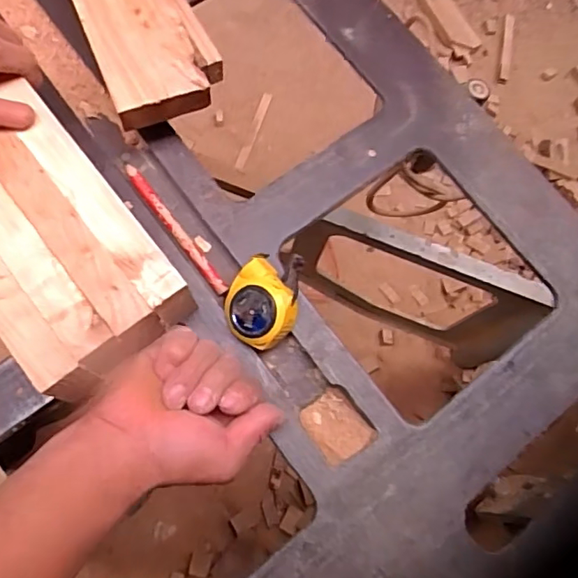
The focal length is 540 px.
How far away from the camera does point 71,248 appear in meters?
0.368

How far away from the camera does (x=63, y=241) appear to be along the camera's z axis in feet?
1.209

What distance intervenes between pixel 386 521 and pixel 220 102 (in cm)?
118.7

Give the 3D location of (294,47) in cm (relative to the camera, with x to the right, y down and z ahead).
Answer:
(1.6, -65.4, 145.8)

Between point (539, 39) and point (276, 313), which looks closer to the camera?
point (276, 313)

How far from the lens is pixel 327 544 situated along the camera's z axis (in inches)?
15.82

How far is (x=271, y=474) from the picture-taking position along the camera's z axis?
3.853ft

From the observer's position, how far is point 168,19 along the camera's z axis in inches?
17.58

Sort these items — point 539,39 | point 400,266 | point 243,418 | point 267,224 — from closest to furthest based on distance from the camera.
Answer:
point 243,418 → point 267,224 → point 400,266 → point 539,39

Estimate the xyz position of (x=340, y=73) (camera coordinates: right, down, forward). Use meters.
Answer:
(0.135, -0.567, 1.419)

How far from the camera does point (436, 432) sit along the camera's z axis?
429mm

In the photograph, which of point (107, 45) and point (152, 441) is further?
point (107, 45)

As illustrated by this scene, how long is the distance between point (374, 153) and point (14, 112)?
29.6 cm

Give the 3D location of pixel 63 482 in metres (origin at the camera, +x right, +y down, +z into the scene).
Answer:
(-0.131, 0.112, 0.314)

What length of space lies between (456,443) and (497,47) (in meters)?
1.486

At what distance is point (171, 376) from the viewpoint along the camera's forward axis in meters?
0.367

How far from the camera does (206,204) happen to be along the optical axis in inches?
18.33

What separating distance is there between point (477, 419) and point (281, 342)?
0.171m

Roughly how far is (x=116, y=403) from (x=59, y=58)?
338 millimetres

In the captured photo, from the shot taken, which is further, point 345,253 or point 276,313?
point 345,253

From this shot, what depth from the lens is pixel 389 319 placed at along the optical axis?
40.79 inches

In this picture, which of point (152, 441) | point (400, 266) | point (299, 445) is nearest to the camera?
point (152, 441)

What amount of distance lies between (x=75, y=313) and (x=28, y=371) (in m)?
0.046
